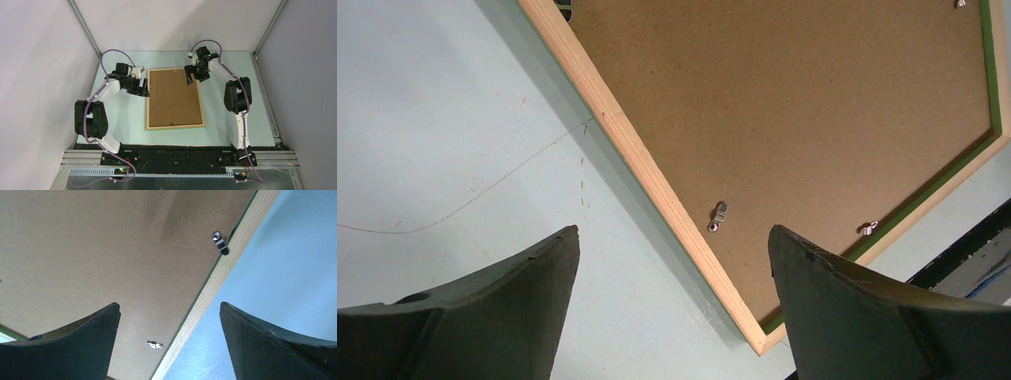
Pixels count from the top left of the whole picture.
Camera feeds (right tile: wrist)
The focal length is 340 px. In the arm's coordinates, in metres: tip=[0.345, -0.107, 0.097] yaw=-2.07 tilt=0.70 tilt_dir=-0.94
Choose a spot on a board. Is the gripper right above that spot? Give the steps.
Board: pixel (798, 103)
Going straight down, the gripper lands at: (630, 189)
Error right in the picture ≈ 0.123 m
Error up in the picture ≈ 0.056 m
Picture right, in the arm's axes = (cos(yaw), sin(yaw)) = (cos(-2.07), sin(-2.07)) = (-0.479, -0.878)
Picture up, in the arm's axes = (-sin(yaw), cos(yaw)) = (0.878, -0.479)
Move = error right · picture right + error up · picture up = 0.123 · (-0.479, -0.878) + 0.056 · (0.878, -0.479) = (-0.010, -0.135) m
Goal = tip + move = (0.345, -0.107) + (-0.010, -0.135) = (0.335, -0.242) m
Distance to move = √((-0.010)² + (-0.135)²) = 0.135 m
Lined up (within 0.02 m)? 0.135 ≥ 0.02, so no
